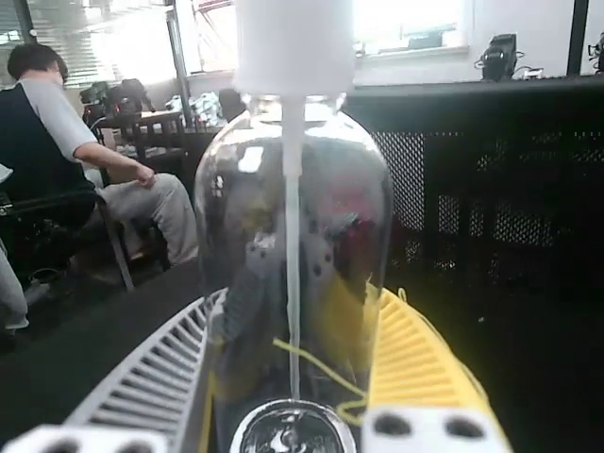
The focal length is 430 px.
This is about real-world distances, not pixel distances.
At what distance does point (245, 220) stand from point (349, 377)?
0.040 metres

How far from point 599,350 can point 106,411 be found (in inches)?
15.80

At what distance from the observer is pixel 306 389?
3.55 inches

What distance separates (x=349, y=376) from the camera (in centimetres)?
9.0

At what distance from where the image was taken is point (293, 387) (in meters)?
0.090

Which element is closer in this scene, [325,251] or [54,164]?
[325,251]

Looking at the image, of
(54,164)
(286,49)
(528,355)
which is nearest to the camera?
(286,49)

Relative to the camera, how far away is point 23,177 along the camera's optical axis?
1.536 meters

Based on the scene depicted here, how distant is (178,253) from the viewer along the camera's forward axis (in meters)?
1.724

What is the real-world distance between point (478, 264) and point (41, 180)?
1.555 meters

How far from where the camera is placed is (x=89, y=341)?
0.430 metres

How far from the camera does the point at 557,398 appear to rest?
30.7 centimetres

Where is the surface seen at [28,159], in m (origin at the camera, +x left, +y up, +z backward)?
(0.924, 0.219, -1.520)

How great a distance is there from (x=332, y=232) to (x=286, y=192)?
0.012 m

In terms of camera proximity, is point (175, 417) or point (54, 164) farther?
point (54, 164)

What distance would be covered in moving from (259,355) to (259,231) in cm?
2.7

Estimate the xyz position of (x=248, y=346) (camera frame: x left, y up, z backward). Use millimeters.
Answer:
(9, -26, -90)

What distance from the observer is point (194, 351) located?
0.321 feet

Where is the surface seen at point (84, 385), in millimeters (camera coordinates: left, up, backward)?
(174, -139, -364)

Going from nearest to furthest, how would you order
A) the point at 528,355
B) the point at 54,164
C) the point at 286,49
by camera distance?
the point at 286,49 → the point at 528,355 → the point at 54,164

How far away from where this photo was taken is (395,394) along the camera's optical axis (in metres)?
0.086
